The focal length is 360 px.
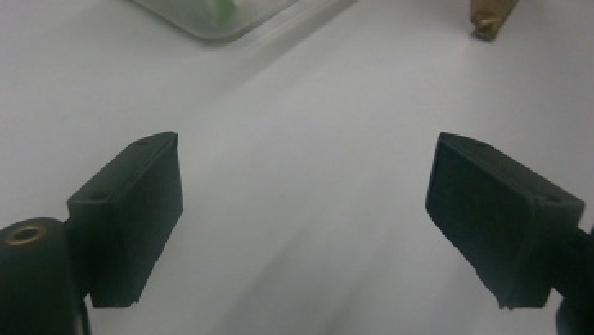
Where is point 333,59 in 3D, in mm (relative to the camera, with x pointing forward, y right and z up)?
(211, 21, 64)

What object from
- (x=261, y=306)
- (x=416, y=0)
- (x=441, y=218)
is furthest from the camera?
(x=416, y=0)

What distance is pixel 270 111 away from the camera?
18.3 centimetres

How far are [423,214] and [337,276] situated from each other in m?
0.05

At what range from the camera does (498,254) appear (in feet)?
0.26

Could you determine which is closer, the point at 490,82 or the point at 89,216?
the point at 89,216

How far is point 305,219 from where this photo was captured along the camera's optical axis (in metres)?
0.15

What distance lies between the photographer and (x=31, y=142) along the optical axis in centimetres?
16.5

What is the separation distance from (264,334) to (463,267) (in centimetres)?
7.8

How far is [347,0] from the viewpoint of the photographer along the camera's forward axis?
0.25 m

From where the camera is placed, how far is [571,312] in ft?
0.22

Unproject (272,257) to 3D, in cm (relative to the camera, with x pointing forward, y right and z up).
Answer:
(13.5, -1.0, -3.4)

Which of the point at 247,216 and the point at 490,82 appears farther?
the point at 490,82

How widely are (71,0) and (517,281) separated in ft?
1.00

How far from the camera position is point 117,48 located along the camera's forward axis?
0.21 metres

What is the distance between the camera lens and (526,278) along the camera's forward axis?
7.4cm

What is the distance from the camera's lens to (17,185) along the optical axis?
15.0cm

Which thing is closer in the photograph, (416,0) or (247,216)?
(247,216)

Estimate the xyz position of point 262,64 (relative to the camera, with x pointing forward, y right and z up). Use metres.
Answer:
(0.206, -0.020, 0.060)

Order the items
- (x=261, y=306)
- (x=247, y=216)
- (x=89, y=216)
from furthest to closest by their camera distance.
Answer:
(x=247, y=216)
(x=261, y=306)
(x=89, y=216)

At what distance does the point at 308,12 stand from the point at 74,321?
0.23 meters

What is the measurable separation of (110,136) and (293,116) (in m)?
0.09

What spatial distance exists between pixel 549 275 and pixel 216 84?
0.554ft
